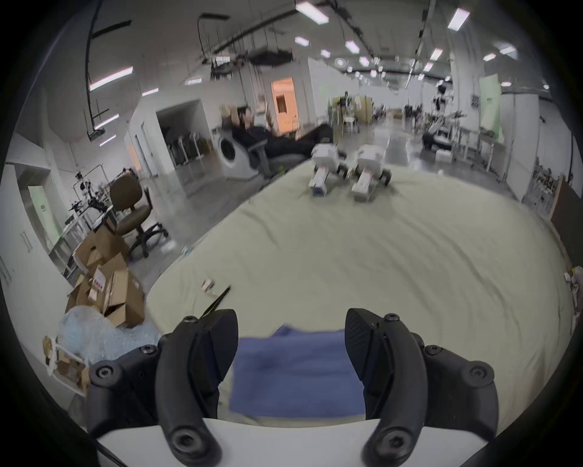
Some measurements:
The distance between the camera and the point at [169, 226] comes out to 1.86 meters.
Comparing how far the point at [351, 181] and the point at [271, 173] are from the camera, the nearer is the point at [351, 181].
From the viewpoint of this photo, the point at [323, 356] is 0.24 meters away.
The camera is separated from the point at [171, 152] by 4.76 meters.
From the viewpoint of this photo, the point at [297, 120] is 6.00 meters away.
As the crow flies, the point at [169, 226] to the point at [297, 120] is 6.36 meters.
